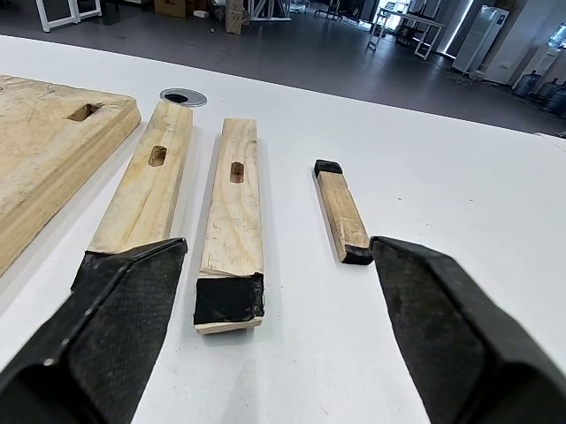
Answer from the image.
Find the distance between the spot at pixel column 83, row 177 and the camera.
I'd say 20.6cm.
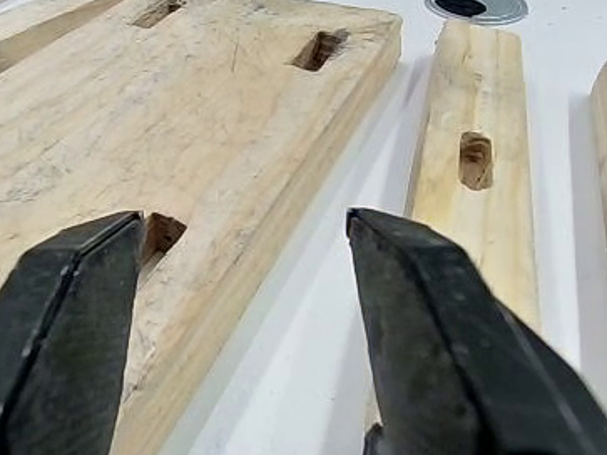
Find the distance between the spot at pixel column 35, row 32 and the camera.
I'd say 24.5cm.
